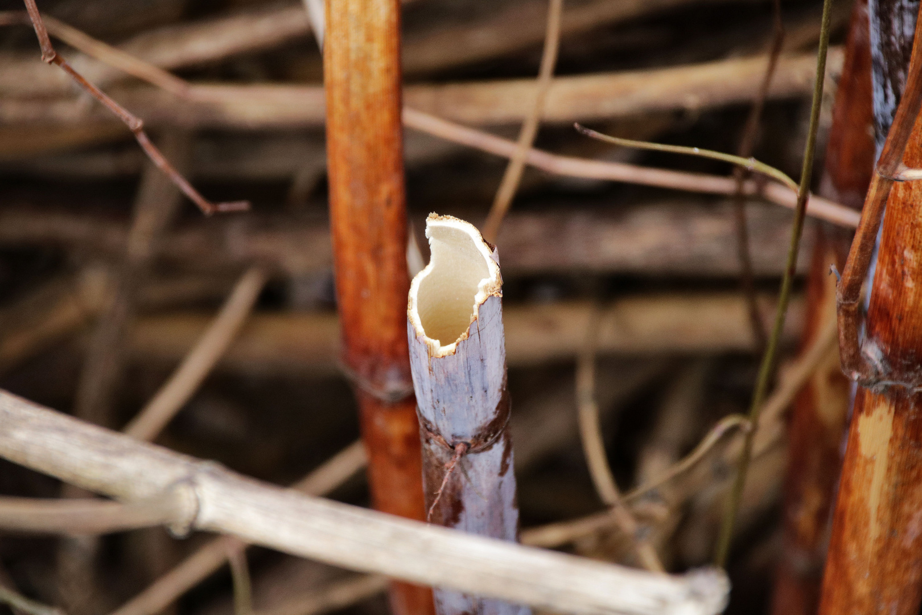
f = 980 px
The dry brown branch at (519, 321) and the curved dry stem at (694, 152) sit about 16.4 cm from each other.
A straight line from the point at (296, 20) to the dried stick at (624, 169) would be 12.1 cm long.
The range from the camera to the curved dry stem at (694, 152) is 21.9 cm.
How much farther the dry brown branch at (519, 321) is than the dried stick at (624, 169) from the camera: 8.9 cm.
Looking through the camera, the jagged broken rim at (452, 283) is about 19.7 cm away.
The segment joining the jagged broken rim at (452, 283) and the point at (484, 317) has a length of 1.9 cm.
